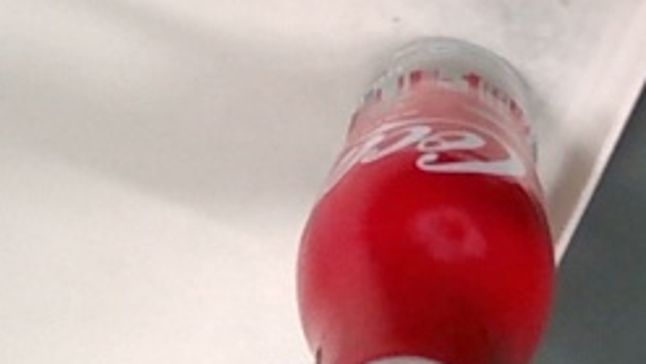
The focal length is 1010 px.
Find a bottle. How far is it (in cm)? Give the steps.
Position in the image: (425, 247)
Edges: (306, 330), (541, 332)
Span in pixels = sqrt((541 - 306)^2 + (332 - 330)^2) = 235 px
Physical span ≈ 3.9 cm
Distance = focal length * physical span / span in pixels = 1010 * 3.9 / 235 = 16.8 cm
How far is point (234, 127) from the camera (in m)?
0.308
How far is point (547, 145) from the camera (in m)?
0.310
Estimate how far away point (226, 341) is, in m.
0.319
